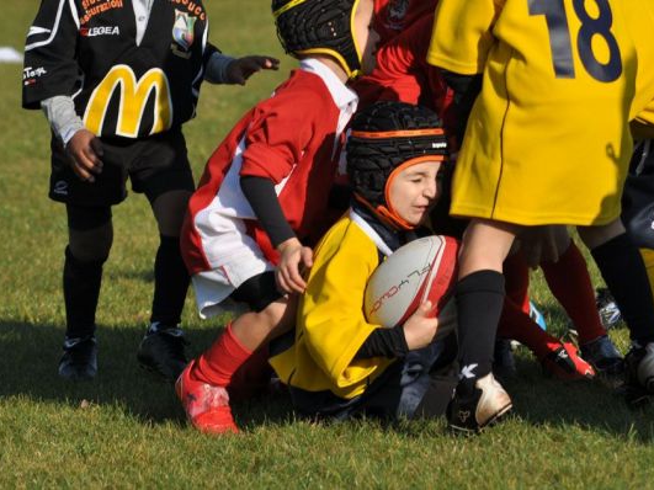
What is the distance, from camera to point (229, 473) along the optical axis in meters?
8.70

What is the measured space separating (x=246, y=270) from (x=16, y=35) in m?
40.7

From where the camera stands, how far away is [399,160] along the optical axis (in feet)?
30.4

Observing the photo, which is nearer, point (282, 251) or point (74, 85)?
point (282, 251)

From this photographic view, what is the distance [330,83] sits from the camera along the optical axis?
32.1ft

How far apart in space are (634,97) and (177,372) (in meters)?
2.85

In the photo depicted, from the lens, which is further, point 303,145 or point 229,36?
point 229,36

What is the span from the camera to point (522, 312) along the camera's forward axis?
1078cm

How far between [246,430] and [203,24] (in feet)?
9.30

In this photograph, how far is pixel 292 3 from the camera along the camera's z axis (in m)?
9.77

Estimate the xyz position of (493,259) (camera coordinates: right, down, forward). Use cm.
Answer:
(54, 5, 906)

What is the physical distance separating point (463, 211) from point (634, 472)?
1.14 m

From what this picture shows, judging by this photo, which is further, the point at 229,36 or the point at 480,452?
the point at 229,36

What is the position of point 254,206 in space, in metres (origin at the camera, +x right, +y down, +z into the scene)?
(-0.24, -0.13, 9.27)

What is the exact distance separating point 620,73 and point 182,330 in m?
4.84

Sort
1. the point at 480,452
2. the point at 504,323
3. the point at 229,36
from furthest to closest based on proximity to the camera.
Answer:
the point at 229,36 → the point at 504,323 → the point at 480,452

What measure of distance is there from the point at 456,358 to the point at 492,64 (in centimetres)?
149

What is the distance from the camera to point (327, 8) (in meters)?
9.73

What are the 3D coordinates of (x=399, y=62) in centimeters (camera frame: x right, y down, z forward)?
(26, -65, 994)

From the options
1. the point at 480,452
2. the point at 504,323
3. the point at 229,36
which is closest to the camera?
the point at 480,452

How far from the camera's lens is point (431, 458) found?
8649 mm

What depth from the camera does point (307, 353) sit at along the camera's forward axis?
9.58 meters

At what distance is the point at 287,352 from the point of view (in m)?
9.84
